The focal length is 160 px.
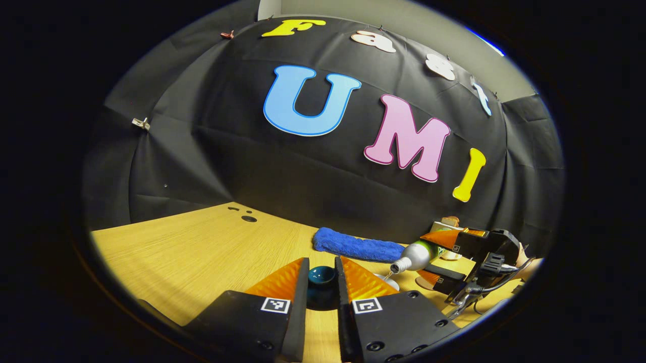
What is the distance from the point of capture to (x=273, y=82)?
511mm

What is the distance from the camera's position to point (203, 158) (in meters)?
0.54

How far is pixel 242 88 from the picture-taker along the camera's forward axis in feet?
1.63

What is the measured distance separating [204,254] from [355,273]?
278 millimetres

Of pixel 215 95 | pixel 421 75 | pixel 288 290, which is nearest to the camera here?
pixel 288 290

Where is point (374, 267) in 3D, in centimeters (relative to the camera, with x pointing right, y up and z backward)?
(13.5, -26.2, -39.1)

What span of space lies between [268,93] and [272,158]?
31.0 centimetres

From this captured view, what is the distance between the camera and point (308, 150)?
1.922 feet

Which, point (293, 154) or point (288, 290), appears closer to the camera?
point (288, 290)

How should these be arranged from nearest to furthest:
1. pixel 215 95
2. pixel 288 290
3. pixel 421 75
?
pixel 288 290 < pixel 215 95 < pixel 421 75

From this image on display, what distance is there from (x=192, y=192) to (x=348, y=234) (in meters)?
0.74

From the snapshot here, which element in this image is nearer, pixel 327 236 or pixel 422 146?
pixel 327 236

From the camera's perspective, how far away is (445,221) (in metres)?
0.62

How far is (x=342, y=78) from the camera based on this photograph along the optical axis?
54.1 cm

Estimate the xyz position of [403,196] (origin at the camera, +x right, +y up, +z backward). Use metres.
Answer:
(0.322, -0.056, -0.630)

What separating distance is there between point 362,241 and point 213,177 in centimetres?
66.9

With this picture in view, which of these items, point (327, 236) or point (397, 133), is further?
point (397, 133)

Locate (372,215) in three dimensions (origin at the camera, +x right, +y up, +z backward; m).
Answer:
(0.187, -0.142, -0.644)

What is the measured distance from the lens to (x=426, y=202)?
2.090 ft

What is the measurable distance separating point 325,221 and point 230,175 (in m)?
0.45

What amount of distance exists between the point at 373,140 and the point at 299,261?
0.57m

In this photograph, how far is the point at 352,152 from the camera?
1.941 ft

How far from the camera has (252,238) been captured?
0.38 metres
